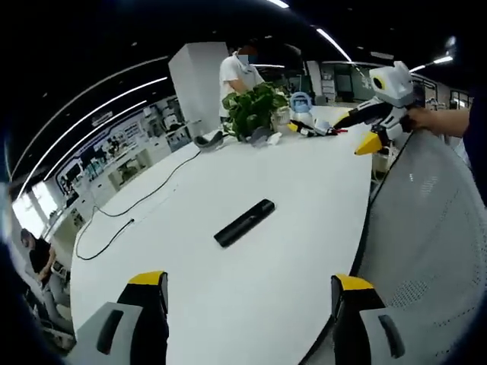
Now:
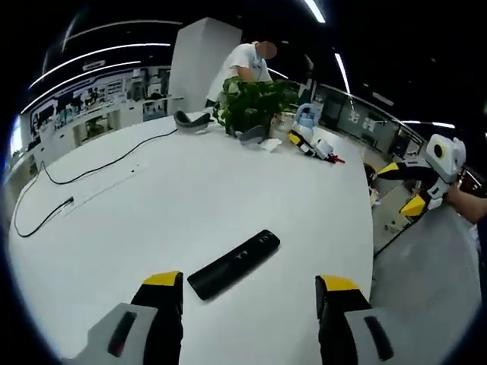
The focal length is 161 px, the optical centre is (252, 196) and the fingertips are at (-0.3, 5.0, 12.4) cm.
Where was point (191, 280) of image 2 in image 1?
[215, 236]
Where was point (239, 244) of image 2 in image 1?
[246, 211]
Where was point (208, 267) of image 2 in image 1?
[226, 228]
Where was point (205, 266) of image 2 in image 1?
[224, 228]
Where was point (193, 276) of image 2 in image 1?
[217, 234]
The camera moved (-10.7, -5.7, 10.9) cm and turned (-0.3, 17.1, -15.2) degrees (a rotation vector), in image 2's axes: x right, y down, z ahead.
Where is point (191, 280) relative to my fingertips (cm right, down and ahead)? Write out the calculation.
Match in image 1: (215, 236)
Lens distortion: too large to triangulate
Depth by eye ≈ 16.7 cm
Right of the camera ≈ -7.5 cm
Down from the camera ≈ 10.2 cm
Offset = (right, down, depth) − fingertips = (-7.5, 10.2, 16.7) − (-0.3, 5.0, 12.4) = (-7.2, 5.2, 4.3) cm
Between the fingers? no
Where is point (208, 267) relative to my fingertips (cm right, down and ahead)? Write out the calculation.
Match in image 1: (226, 228)
Lens distortion: too large to triangulate
Depth by eye ≈ 18.8 cm
Right of the camera ≈ -5.8 cm
Down from the camera ≈ 9.1 cm
Offset = (right, down, depth) − fingertips = (-5.8, 9.1, 18.8) − (-0.3, 5.0, 12.4) = (-5.5, 4.1, 6.4) cm
Between the fingers? no
